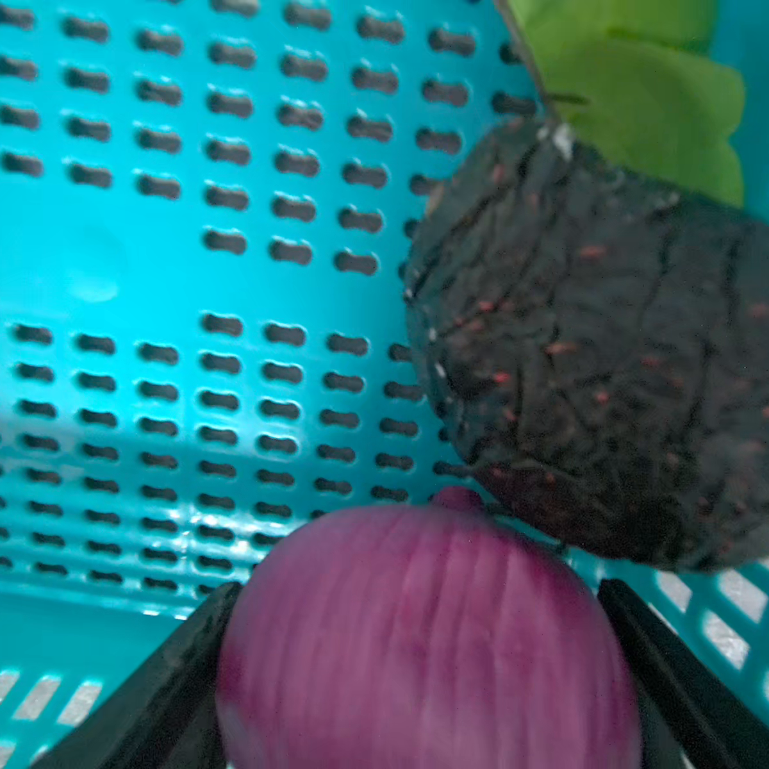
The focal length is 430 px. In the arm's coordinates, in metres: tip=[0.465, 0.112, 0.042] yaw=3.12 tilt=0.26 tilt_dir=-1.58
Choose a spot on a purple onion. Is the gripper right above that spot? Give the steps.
Purple onion: pixel (427, 639)
Spot straight below the gripper: (418, 544)
Error right in the picture ≈ 0.001 m
Error up in the picture ≈ 0.021 m (as if seen from straight overhead; perspective puts the point's pixel below the landing spot)
Picture right, in the arm's axes = (cos(yaw), sin(yaw)) = (cos(3.12), sin(3.12)) = (-1.000, 0.022)
Picture up, in the arm's axes = (-sin(yaw), cos(yaw)) = (-0.022, -1.000)
Move = error right · picture right + error up · picture up = 0.001 · (-1.000, 0.022) + 0.021 · (-0.022, -1.000) = (-0.001, -0.021) m
Target = tip + move = (0.465, 0.112) + (-0.001, -0.021) = (0.464, 0.091) m
Distance to move = √((-0.001)² + (-0.021)²) = 0.021 m
Lined up (within 0.02 m)? 0.021 ≥ 0.02, so no
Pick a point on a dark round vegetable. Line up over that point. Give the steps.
Dark round vegetable: pixel (630, 359)
Spot straight below the gripper: (418, 544)
Error right in the picture ≈ 0.026 m
Error up in the picture ≈ 0.059 m
Picture right, in the arm's axes = (cos(yaw), sin(yaw)) = (cos(3.12), sin(3.12)) = (-1.000, 0.022)
Picture up, in the arm's axes = (-sin(yaw), cos(yaw)) = (-0.022, -1.000)
Move = error right · picture right + error up · picture up = 0.026 · (-1.000, 0.022) + 0.059 · (-0.022, -1.000) = (-0.027, -0.058) m
Target = tip + move = (0.465, 0.112) + (-0.027, -0.058) = (0.438, 0.054) m
Distance to move = √((-0.027)² + (-0.058)²) = 0.064 m
Lined up to begin with (within 0.02 m)? 0.064 ≥ 0.02, so no
